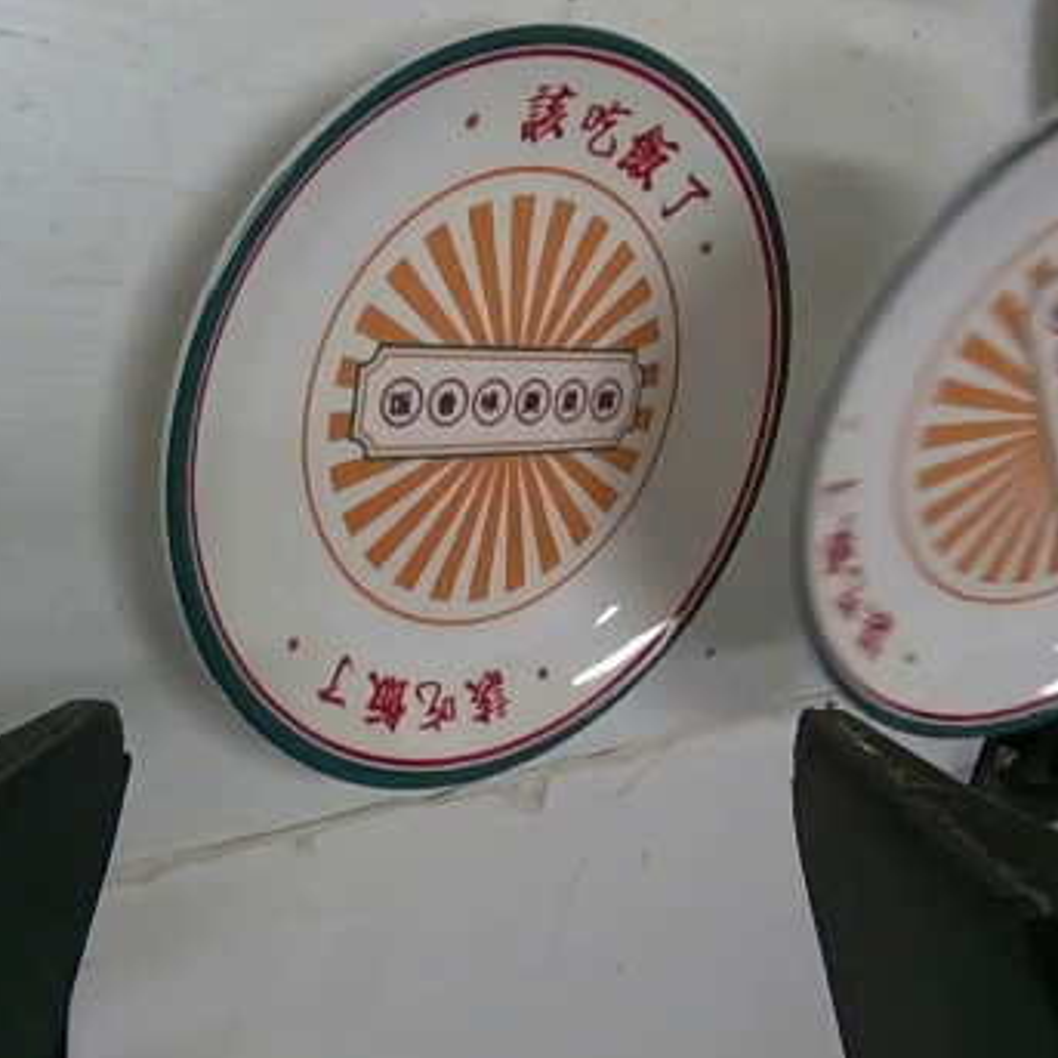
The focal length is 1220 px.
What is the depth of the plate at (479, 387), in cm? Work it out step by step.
Physical span ≈ 17.5 cm
Opposite edges: (300, 758), (653, 52)
Apparent span = √((653 − 300)² + (758 − 52)²) = 789 px
Distance from the camera = focal length × physical span / apparent span = 1220 × 17.5 / 789 = 27.1 cm
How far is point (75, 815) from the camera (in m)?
0.134
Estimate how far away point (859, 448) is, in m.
0.278
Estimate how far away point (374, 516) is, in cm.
28.1
